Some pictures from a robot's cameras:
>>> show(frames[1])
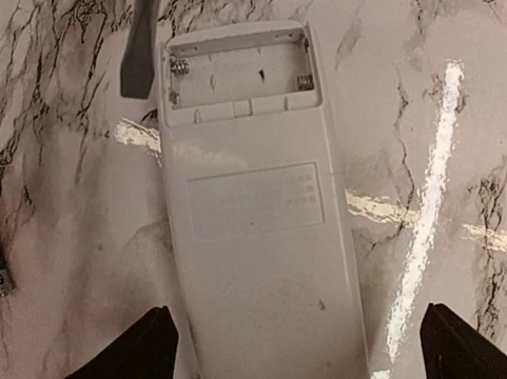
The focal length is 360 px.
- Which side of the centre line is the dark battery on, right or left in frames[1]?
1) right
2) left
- 2) left
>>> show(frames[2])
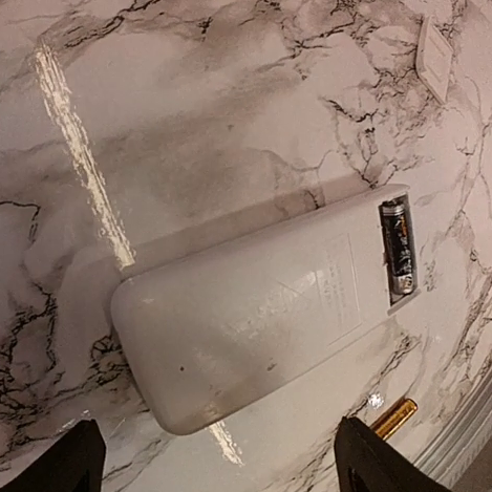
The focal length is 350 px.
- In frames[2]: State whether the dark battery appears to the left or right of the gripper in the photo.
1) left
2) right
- 2) right
